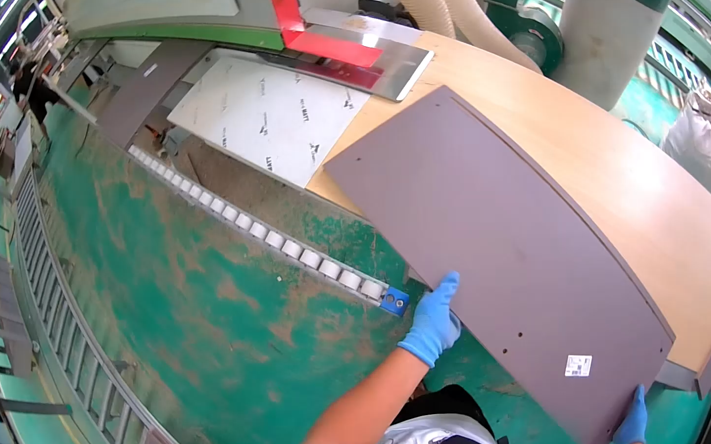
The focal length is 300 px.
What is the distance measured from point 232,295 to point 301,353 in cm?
49.1

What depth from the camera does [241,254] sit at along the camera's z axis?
61.64 inches

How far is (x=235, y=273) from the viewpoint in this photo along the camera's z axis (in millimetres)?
1555

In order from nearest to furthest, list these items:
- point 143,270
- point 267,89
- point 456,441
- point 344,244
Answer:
point 456,441
point 267,89
point 344,244
point 143,270

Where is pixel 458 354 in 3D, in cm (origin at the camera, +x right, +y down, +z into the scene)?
(47.6, 64.1, 127.6)

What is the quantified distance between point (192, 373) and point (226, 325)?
1.317 ft

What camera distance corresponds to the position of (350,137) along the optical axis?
62.7 cm

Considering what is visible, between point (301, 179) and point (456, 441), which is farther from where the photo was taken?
point (301, 179)

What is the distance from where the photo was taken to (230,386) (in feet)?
4.352

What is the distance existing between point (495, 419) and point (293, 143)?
58.36 inches

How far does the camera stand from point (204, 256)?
1.610 meters

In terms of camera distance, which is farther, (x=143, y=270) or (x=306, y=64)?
(x=143, y=270)

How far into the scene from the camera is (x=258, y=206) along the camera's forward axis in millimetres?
1664

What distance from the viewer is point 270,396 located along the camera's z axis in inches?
52.24

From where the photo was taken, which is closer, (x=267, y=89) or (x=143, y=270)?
(x=267, y=89)

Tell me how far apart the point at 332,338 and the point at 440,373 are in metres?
0.539

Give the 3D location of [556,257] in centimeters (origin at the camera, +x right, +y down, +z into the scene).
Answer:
(35.4, 6.6, 44.4)

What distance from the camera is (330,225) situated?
1.552 m

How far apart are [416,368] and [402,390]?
0.042 meters

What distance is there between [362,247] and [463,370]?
2.584ft

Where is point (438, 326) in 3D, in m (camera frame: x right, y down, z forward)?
(0.123, 0.158, 0.423)

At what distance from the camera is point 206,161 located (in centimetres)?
187.2

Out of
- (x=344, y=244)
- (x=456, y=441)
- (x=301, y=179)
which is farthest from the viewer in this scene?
(x=344, y=244)
